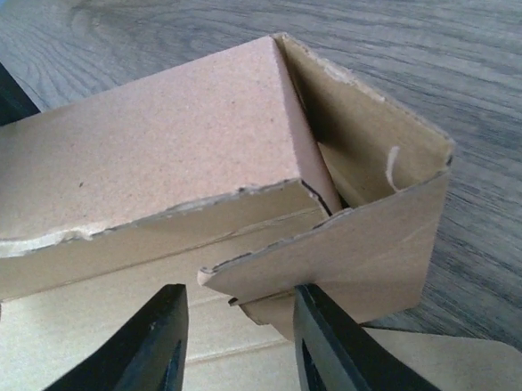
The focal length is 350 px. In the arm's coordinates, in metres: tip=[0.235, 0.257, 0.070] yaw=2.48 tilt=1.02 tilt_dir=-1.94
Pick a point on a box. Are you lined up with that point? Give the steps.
Box: pixel (212, 162)
Spot straight below the gripper: (241, 305)
Offset right in the image ≈ 0.014 m (as if seen from straight overhead; perspective puts the point's pixel left of the landing spot)
Offset up in the image ≈ 0.020 m
Image right, in the arm's axes = (cos(yaw), sin(yaw)) = (cos(2.48), sin(2.48)) = (-0.789, 0.614)
Image up, in the arm's axes = (-sin(yaw), cos(yaw)) = (-0.614, -0.789)
Move = offset right · image right + offset up · image up = 0.014 · (-0.789, 0.614) + 0.020 · (-0.614, -0.789) = (-0.023, -0.007) m
Goal = tip + move = (0.235, 0.257) + (-0.023, -0.007) = (0.212, 0.250) m
Distance to move = √((-0.023)² + (-0.007)²) = 0.024 m
Lined up (within 0.02 m)? 0.024 ≥ 0.02, so no
